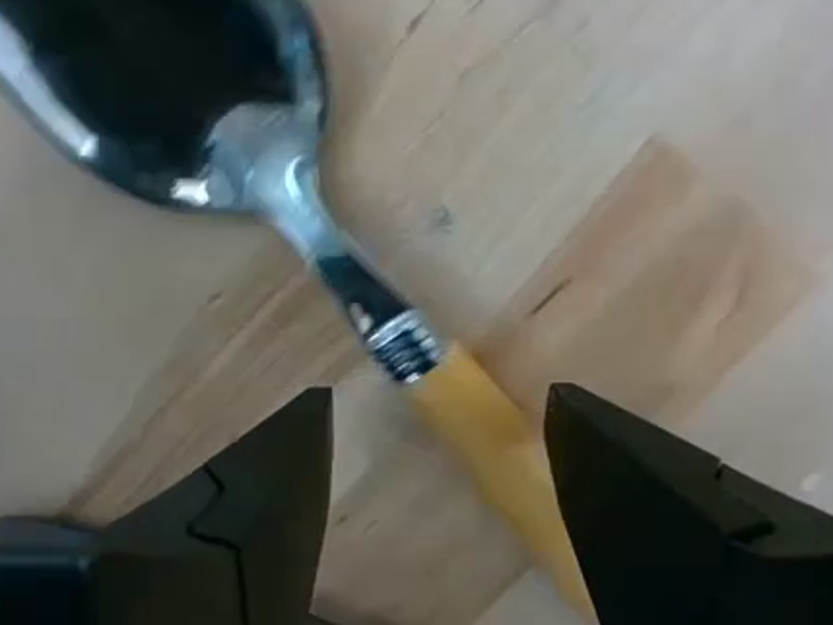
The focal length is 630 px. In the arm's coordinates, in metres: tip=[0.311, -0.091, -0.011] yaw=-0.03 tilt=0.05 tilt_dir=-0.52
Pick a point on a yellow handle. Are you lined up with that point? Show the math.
Yellow handle: at (476, 420)
Going straight down, the gripper lands at: (442, 410)
Error right in the image ≈ 0.005 m
Error up in the image ≈ 0.001 m
Image right, in the arm's axes = (cos(yaw), sin(yaw)) = (cos(-0.03), sin(-0.03)) = (1.000, -0.030)
Image up, in the arm's axes = (-sin(yaw), cos(yaw)) = (0.030, 1.000)
Move = error right × image right + error up × image up = 0.005 × (1.000, -0.030) + 0.001 × (0.030, 1.000) = (0.005, 0.001) m
Goal = tip + move = (0.311, -0.091) + (0.005, 0.001) = (0.316, -0.090) m
Length of the move = √(0.005² + 0.001²) = 0.005 m
Lined up (within 0.02 m)? 0.005 < 0.02, so yes
